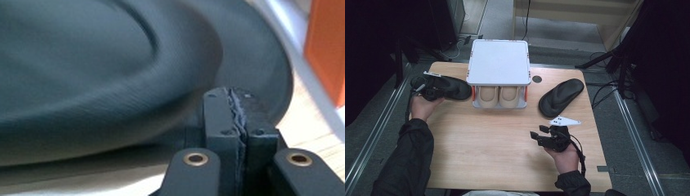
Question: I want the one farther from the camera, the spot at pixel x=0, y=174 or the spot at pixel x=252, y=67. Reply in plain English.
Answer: Depth comparison of the spot at pixel x=0, y=174 and the spot at pixel x=252, y=67: the farther is the spot at pixel x=252, y=67.

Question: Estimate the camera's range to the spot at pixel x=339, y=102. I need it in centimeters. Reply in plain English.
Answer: Along the camera's viewing axis, the spot at pixel x=339, y=102 is 15.5 cm out.

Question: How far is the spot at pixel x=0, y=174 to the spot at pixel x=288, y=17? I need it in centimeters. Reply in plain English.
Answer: The 3D distance between the spot at pixel x=0, y=174 and the spot at pixel x=288, y=17 comes to 17.0 cm.

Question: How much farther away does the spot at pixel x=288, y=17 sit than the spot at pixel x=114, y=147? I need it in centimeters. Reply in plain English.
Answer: The range offset of the spot at pixel x=288, y=17 beyond the spot at pixel x=114, y=147 is 5.5 cm.

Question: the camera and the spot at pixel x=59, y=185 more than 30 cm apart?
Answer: no

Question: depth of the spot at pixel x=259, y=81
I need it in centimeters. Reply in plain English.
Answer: The estimated depth of the spot at pixel x=259, y=81 from the camera is 16.1 cm.

